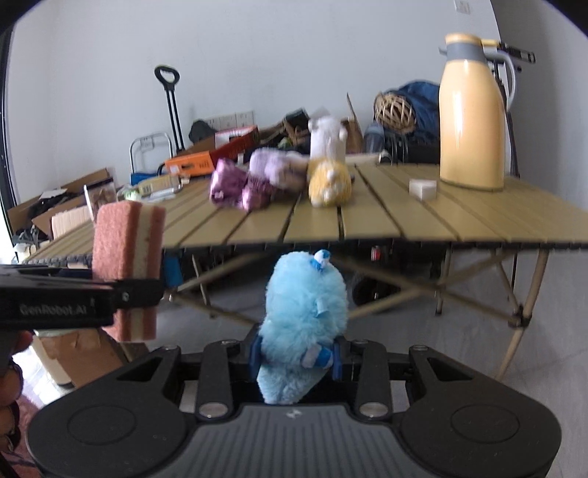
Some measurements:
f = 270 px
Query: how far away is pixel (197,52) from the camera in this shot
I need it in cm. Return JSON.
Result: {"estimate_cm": 104.9}
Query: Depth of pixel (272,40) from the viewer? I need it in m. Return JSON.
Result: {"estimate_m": 1.007}
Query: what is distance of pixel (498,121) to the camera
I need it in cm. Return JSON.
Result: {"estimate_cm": 34.5}
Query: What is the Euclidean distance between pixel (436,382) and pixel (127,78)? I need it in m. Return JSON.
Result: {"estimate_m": 1.865}
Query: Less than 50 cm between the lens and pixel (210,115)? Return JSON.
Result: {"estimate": false}
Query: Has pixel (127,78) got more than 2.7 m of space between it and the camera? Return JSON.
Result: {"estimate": false}
